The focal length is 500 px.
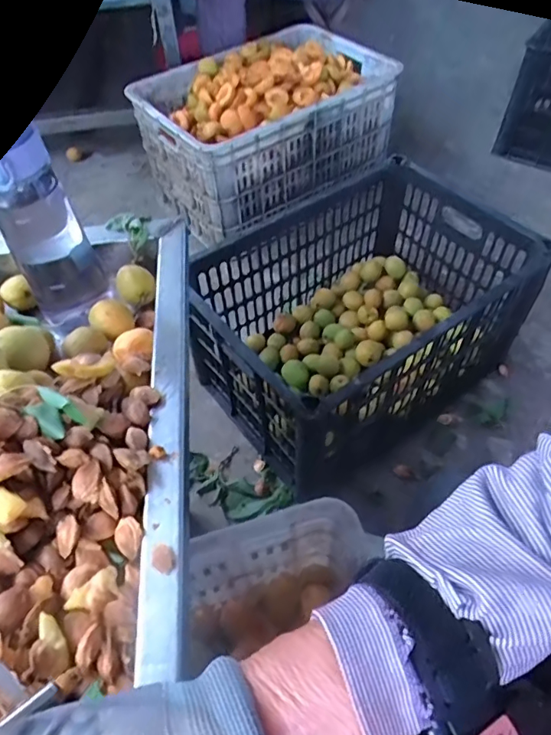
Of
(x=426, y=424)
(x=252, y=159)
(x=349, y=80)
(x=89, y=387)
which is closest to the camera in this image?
(x=89, y=387)

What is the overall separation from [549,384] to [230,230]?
74.2cm

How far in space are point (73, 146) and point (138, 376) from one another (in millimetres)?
1363

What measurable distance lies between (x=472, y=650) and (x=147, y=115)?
1143 millimetres

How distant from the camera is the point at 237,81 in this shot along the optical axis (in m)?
1.118

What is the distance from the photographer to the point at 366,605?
0.770 ft

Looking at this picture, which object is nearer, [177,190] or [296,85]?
[296,85]

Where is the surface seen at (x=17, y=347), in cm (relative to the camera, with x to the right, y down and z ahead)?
(-21.6, -1.7, 42.3)

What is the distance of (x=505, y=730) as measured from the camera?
235mm

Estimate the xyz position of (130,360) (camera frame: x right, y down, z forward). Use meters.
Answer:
(-0.116, -0.006, 0.404)

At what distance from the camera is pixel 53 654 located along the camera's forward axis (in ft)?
0.915

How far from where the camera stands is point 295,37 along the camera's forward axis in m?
1.366

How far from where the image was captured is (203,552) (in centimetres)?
50.8

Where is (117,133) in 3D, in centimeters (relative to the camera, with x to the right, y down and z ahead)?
(-46.3, -68.4, 147.6)

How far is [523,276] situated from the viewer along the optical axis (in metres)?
0.797

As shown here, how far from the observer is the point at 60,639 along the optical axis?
287 mm

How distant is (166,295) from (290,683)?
12.76 inches

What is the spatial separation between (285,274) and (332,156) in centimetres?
45.2

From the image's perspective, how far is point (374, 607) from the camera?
0.764ft

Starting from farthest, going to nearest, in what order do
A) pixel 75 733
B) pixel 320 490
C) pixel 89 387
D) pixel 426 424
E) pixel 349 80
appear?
pixel 349 80
pixel 426 424
pixel 320 490
pixel 89 387
pixel 75 733

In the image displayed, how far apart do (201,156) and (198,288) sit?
1.082 ft

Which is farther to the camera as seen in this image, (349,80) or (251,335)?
(349,80)

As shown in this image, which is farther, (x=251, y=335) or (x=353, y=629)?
(x=251, y=335)
